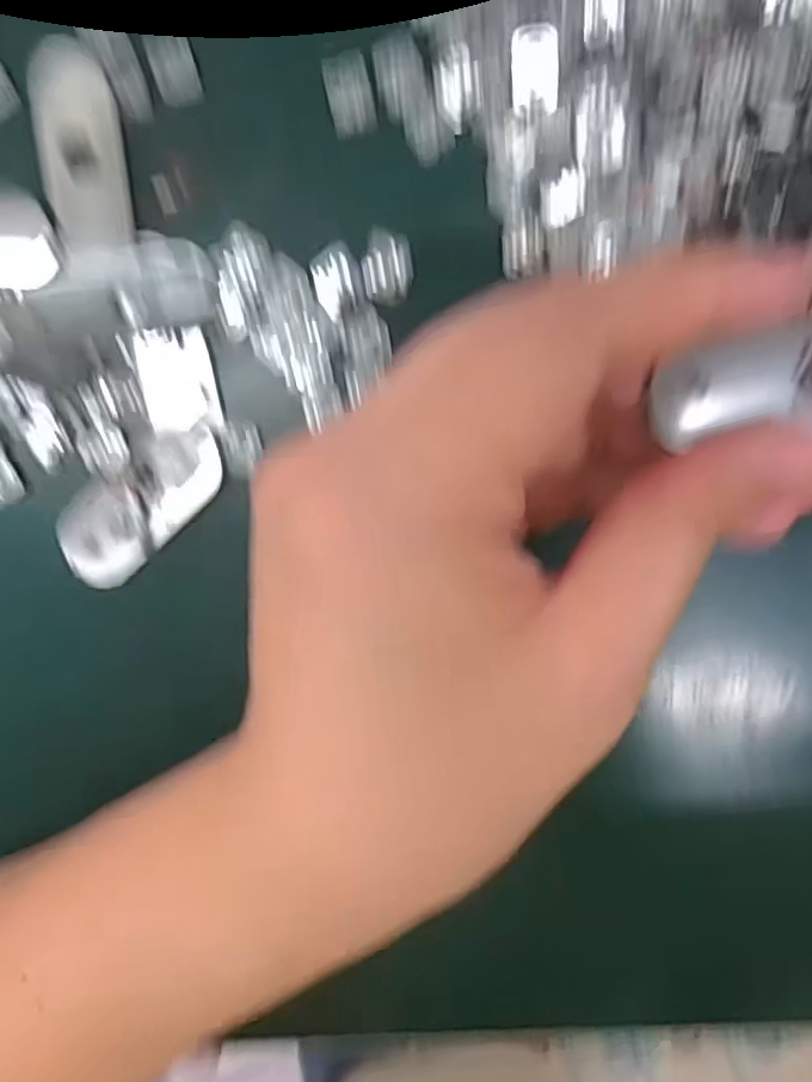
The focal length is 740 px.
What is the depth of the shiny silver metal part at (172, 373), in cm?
18.3
